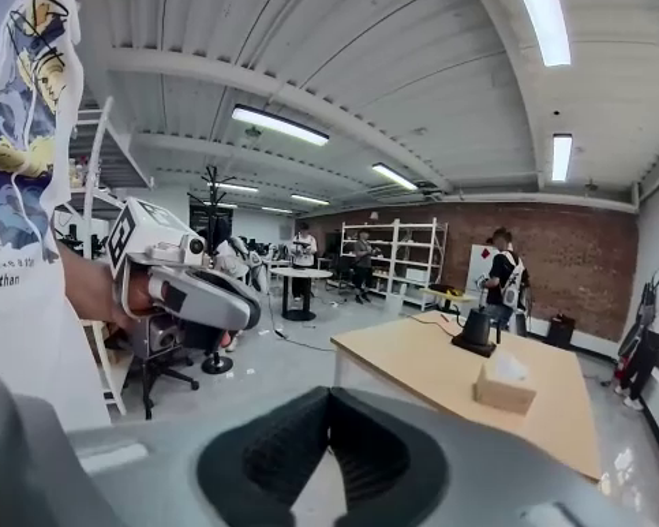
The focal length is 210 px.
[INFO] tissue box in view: Yes
